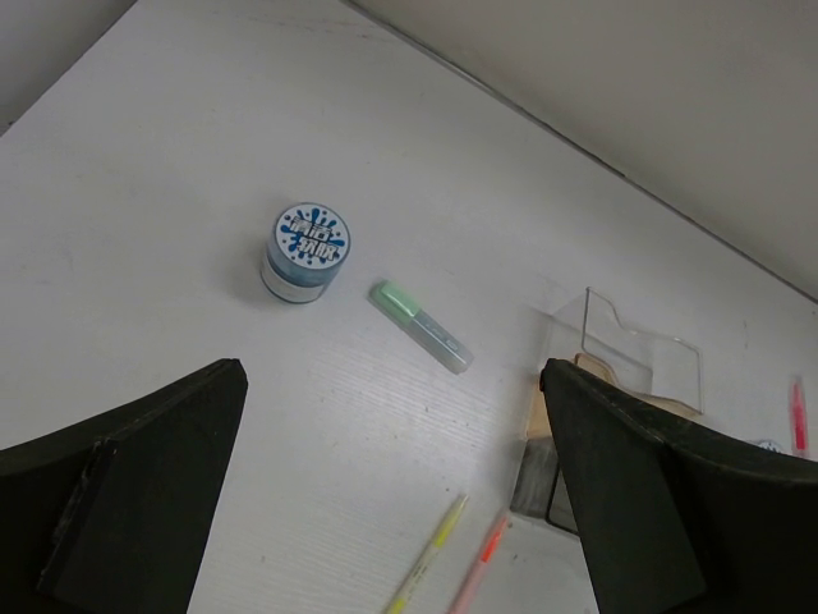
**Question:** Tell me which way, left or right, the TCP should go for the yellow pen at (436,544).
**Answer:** Should be right.

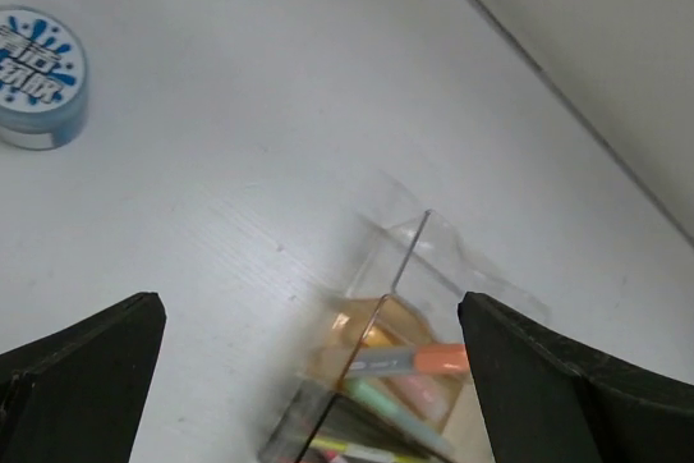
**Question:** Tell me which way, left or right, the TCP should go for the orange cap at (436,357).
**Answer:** Should be right.

